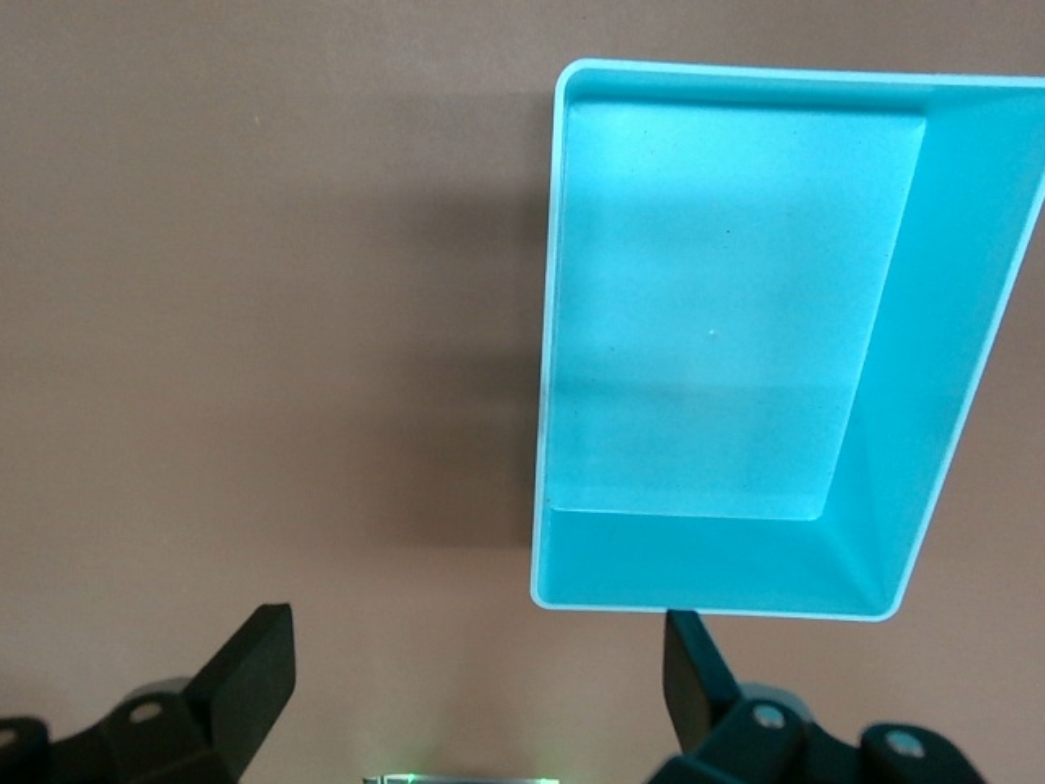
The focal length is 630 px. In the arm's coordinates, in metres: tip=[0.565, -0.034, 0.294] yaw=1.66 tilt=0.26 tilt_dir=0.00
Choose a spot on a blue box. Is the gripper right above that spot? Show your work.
Blue box: at (786, 249)
Spot straight below the gripper: (515, 323)
Gap right in the image ≈ 0.179 m
Gap up in the image ≈ 0.049 m
Image right, in the arm's axes = (cos(yaw), sin(yaw)) = (cos(1.66), sin(1.66)) = (-0.089, 0.996)
Image up, in the arm's axes = (-sin(yaw), cos(yaw)) = (-0.996, -0.089)
Move = gap right × image right + gap up × image up = 0.179 × (-0.089, 0.996) + 0.049 × (-0.996, -0.089) = (-0.065, 0.174) m
Target = tip + move = (0.565, -0.034) + (-0.065, 0.174) = (0.500, 0.140) m
Distance to move = √((-0.065)² + 0.174²) = 0.186 m
Lined up (within 0.02 m)? 0.186 ≥ 0.02, so no
